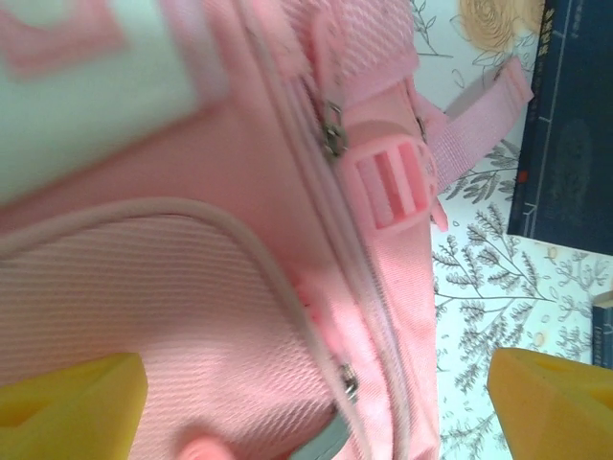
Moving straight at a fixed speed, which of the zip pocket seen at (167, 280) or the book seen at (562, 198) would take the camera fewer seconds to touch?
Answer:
The zip pocket.
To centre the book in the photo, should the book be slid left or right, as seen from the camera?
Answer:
Left.
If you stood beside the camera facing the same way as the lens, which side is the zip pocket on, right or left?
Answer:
Left.
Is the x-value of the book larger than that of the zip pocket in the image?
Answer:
Yes.
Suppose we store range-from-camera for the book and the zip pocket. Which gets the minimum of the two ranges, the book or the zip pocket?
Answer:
The zip pocket.
